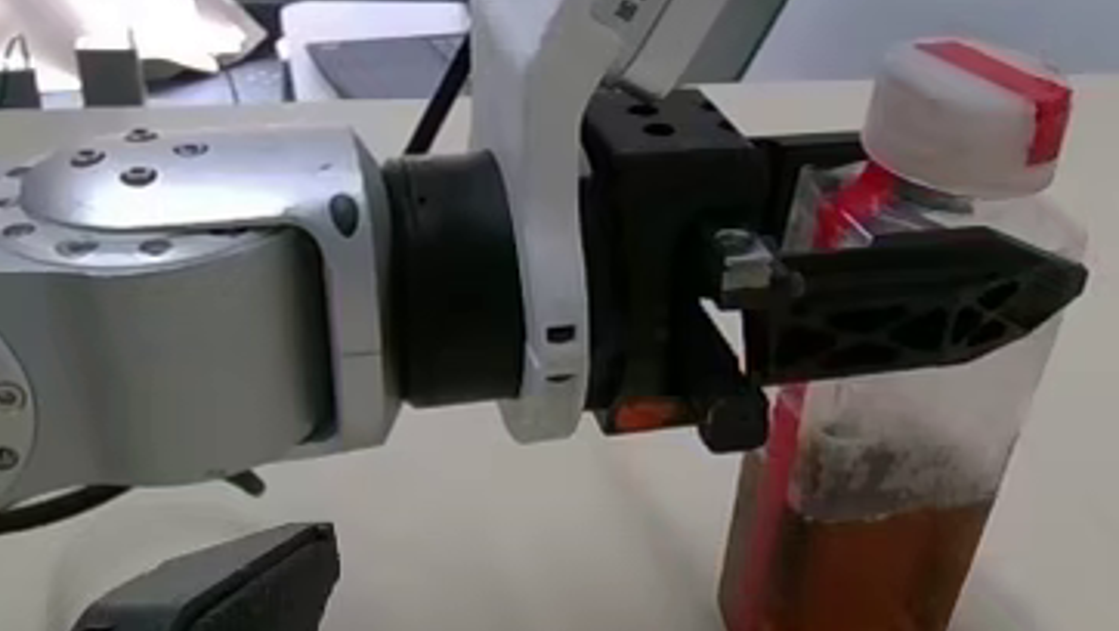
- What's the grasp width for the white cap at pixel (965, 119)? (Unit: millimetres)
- The white cap at pixel (965, 119): about 36 millimeters.
